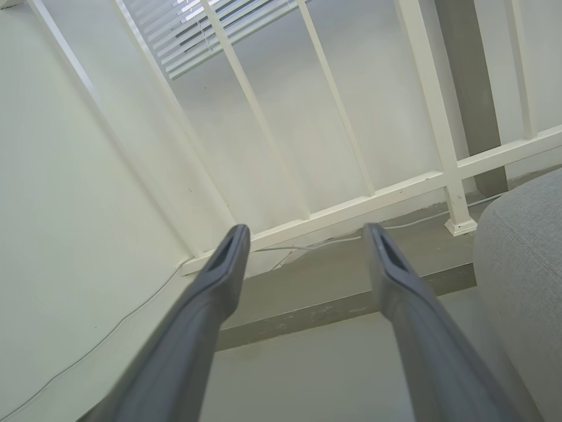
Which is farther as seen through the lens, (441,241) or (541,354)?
(441,241)

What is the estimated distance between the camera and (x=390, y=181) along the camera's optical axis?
98.2cm

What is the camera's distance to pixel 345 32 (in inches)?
32.48

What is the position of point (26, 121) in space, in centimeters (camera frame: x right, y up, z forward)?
(-65.5, 23.0, 74.2)

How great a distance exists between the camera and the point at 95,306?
84.4 centimetres

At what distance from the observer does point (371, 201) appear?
2.475 feet

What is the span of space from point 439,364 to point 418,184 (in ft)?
2.440

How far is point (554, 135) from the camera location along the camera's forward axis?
0.610m

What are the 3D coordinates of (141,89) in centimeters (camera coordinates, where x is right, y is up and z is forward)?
(-41.6, 36.1, 86.5)

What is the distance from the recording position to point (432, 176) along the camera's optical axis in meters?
0.707

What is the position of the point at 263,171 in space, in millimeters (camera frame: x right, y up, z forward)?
(-62, 141, 1027)

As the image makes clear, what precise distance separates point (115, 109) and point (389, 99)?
2.694 feet

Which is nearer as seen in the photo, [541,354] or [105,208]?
[541,354]

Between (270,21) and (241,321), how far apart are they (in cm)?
82.7

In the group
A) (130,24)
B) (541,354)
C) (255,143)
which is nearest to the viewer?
(541,354)

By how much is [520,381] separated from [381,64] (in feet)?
2.751

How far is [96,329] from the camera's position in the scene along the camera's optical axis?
84.8cm

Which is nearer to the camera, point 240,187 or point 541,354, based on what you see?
point 541,354

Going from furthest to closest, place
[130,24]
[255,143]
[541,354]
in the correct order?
[255,143], [130,24], [541,354]

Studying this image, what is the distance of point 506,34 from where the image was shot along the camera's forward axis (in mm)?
695

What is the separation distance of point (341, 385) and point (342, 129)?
0.729 metres

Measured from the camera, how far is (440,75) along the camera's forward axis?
837 mm

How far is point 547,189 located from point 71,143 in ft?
3.384
